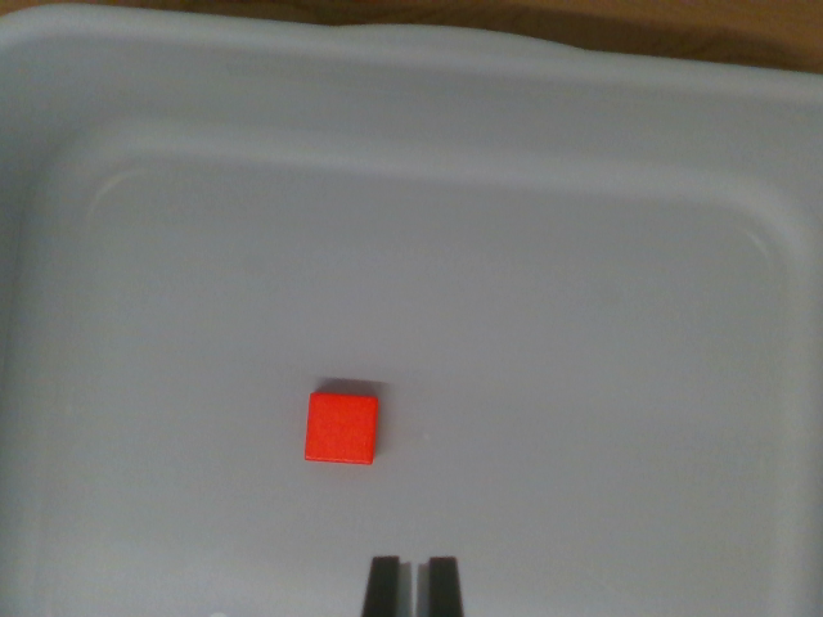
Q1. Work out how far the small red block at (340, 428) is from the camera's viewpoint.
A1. It's 51 centimetres away.

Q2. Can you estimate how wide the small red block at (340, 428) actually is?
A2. The small red block at (340, 428): about 5 centimetres.

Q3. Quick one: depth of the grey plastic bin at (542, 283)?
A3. It's roughly 54 centimetres from the lens.

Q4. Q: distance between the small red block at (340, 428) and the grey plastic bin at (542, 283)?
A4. 17 centimetres

